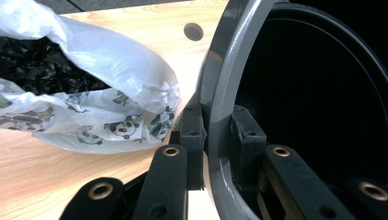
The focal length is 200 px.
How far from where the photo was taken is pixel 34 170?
0.331 meters

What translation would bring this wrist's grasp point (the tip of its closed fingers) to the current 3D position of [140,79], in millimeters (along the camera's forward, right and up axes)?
(159, -84, 49)

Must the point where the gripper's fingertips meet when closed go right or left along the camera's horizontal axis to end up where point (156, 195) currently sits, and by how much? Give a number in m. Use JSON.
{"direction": "left", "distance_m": 0.021}

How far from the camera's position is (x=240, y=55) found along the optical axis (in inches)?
3.36

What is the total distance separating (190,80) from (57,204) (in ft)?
1.117

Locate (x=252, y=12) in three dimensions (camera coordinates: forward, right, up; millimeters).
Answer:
(81, 24, 40)

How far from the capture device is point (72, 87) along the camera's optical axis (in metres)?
0.279

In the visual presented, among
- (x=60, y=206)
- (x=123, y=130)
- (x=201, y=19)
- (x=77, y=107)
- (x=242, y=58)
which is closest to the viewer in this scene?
(x=242, y=58)

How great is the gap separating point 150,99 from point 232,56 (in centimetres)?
22.2

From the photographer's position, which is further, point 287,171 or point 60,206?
point 60,206

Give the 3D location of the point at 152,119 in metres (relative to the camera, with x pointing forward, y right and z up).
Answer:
(0.337, -0.070, -0.016)

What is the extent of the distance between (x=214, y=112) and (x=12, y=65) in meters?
0.311

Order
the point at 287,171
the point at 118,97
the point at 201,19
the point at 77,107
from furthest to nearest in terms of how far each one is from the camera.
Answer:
1. the point at 201,19
2. the point at 118,97
3. the point at 77,107
4. the point at 287,171

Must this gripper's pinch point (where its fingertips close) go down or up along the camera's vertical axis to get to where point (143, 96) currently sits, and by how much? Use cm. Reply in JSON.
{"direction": "up", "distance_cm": 2.5}

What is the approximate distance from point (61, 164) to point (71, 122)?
0.509 feet

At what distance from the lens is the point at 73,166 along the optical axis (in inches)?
13.72

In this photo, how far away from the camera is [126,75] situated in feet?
0.841

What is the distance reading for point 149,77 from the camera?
11.36 inches

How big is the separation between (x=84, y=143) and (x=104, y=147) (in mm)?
31

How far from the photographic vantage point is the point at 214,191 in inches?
3.76

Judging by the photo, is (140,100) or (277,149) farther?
(140,100)

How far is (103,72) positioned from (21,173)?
9.87 inches

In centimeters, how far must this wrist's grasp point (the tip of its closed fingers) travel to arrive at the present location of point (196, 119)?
2.5

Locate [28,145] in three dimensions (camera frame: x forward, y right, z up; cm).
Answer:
(33.6, -28.3, -6.0)

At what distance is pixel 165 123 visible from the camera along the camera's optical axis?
35.6cm

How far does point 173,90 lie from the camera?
370 millimetres

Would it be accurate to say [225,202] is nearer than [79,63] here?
Yes
